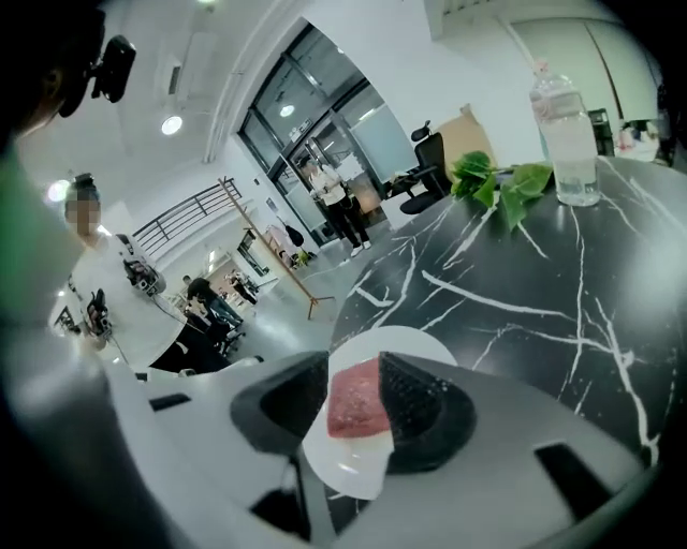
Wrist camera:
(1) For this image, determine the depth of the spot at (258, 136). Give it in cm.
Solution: About 341.1 cm from the camera.
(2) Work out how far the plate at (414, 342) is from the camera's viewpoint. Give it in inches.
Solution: 5.6 in or so.
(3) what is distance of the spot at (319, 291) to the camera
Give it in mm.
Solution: It's 2513 mm away.
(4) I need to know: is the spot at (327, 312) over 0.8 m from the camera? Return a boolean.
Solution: True
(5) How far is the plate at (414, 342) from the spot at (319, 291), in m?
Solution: My estimate is 2.434 m.
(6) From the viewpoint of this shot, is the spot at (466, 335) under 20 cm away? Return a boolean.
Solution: True
